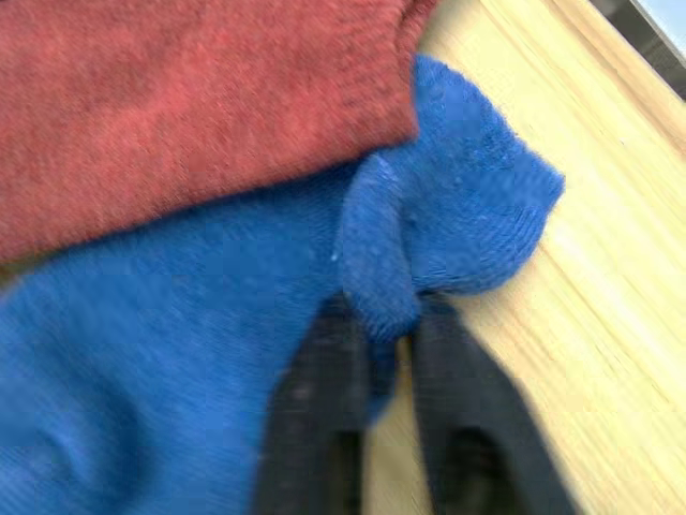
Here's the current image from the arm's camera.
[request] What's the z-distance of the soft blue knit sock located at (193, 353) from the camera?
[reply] 97 mm
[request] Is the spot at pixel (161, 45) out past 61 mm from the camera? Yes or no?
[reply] yes
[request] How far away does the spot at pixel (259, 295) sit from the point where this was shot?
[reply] 100 mm
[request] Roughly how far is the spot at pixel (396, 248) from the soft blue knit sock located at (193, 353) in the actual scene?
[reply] 53 mm
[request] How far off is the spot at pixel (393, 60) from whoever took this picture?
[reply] 98 mm
